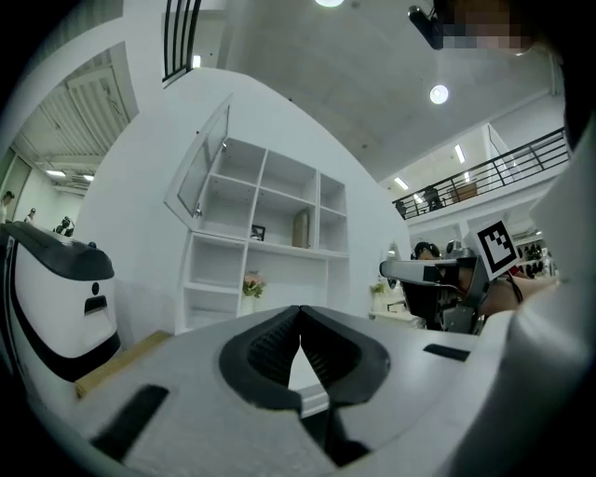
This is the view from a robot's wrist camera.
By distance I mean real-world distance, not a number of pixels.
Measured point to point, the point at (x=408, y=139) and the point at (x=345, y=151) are 14.4 ft apart.
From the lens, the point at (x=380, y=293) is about 4.4 ft away.
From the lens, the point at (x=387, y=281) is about 4.9 ft away.
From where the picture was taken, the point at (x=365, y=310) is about 4.2 ft away.
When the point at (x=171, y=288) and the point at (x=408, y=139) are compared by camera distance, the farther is the point at (x=408, y=139).
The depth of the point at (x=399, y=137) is 12.7 ft.
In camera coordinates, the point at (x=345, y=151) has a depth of 5.8 ft.
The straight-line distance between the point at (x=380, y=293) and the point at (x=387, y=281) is 0.8 ft.
